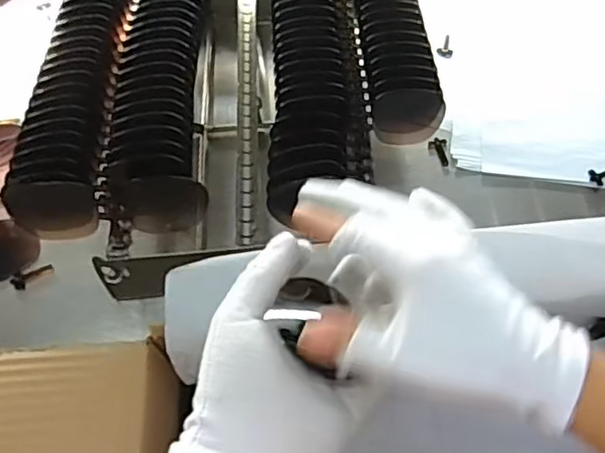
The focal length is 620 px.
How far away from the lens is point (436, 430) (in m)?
0.476

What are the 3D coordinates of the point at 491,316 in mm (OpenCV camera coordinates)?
(87, 41, 285)

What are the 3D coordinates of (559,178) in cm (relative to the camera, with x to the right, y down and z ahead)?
(21.9, -4.1, 51.4)

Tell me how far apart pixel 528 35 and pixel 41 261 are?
0.494m

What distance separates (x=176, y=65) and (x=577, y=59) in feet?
1.268

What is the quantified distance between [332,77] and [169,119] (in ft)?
0.397

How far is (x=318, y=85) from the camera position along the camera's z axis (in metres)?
0.453

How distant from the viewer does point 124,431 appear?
41.5 centimetres

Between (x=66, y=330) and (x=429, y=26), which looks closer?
(x=66, y=330)

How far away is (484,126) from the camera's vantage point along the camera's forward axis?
0.539 meters

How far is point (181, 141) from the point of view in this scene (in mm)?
429

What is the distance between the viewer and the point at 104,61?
1.591ft

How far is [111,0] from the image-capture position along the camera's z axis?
514mm

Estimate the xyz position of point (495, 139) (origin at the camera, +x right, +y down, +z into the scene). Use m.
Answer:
(0.171, -0.077, 0.533)

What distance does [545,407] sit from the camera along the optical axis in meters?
0.273

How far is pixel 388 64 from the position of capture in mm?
453

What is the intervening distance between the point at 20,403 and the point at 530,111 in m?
0.457

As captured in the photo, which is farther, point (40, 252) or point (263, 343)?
point (40, 252)

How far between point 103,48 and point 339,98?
0.191 metres

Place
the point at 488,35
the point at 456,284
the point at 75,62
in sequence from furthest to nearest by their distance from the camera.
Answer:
1. the point at 488,35
2. the point at 75,62
3. the point at 456,284

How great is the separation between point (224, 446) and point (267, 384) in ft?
0.102

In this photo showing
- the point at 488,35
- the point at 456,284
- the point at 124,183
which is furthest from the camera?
the point at 488,35

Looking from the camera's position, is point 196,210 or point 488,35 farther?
point 488,35
